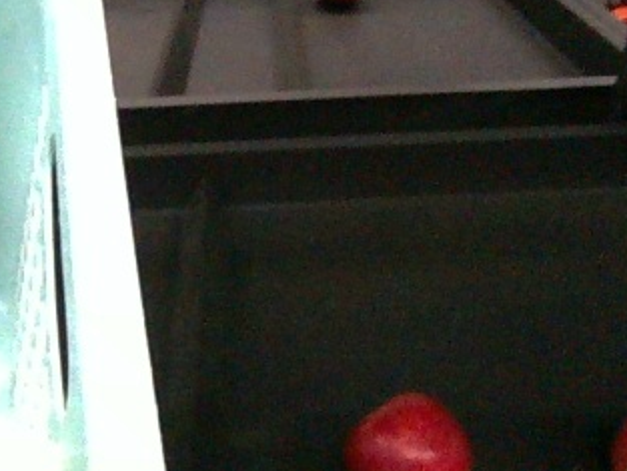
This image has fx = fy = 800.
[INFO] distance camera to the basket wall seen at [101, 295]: 20.9 cm.
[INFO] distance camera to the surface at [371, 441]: 51.5 cm.
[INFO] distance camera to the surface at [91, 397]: 18.7 cm.
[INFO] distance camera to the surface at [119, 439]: 18.1 cm.
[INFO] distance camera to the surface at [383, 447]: 51.1 cm.
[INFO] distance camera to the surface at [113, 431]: 18.2 cm.
